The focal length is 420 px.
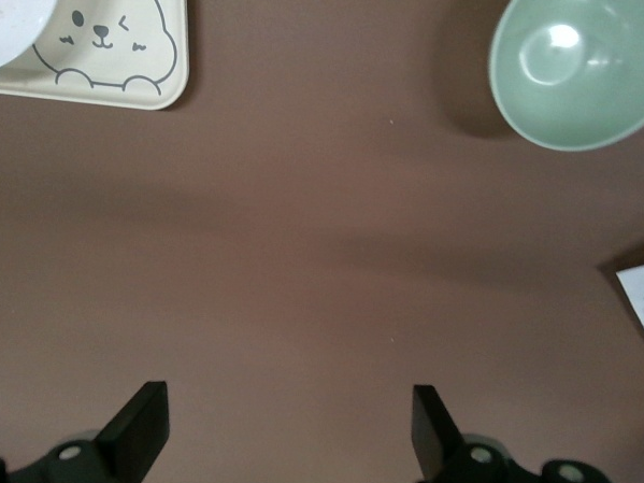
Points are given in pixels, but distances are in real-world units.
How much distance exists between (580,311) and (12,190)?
0.540m

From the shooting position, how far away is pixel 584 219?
0.352 metres

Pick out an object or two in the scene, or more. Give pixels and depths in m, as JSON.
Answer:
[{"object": "plate", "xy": [2, 20], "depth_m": 0.311}]

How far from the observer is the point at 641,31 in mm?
274

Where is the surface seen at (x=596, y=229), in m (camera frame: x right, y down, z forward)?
(0.236, -0.010, 0.355)

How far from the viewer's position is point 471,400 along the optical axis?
0.442 metres

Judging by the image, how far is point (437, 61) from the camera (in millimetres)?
310

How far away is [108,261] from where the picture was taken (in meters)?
0.402

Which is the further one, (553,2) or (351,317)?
(351,317)

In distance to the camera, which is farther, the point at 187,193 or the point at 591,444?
the point at 591,444

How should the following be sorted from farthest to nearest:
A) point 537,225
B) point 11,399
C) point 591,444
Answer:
point 11,399, point 591,444, point 537,225

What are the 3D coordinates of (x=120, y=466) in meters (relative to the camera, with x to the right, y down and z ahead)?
(-0.056, 0.062, 0.114)

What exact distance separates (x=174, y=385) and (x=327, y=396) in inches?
6.73

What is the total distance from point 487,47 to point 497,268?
186 millimetres

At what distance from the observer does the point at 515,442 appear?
1.517 feet

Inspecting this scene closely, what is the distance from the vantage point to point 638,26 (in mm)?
275

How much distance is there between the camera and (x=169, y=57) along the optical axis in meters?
0.316

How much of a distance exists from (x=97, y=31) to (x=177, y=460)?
1.566 ft
